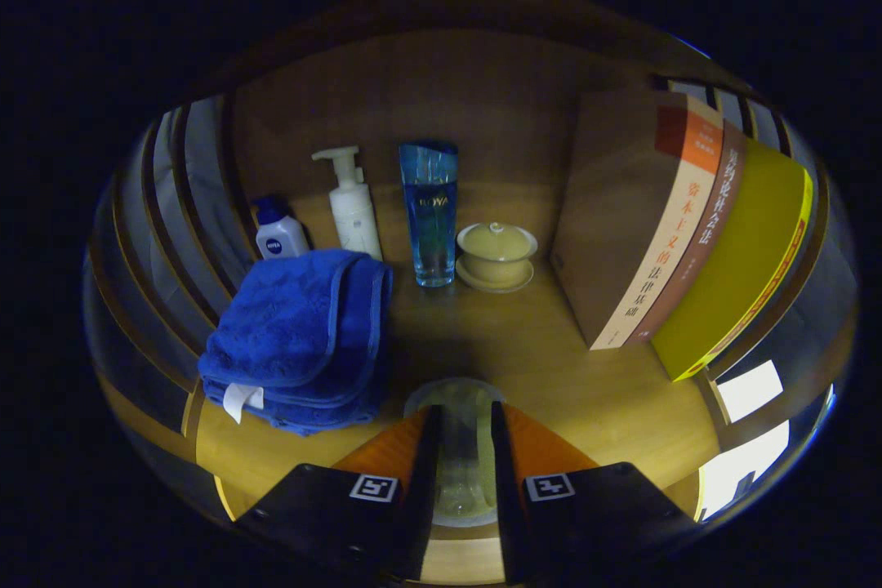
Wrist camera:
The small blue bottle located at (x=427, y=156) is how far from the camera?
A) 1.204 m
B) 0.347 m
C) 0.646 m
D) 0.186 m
D
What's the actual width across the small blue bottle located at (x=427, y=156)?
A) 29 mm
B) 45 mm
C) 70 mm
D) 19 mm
B
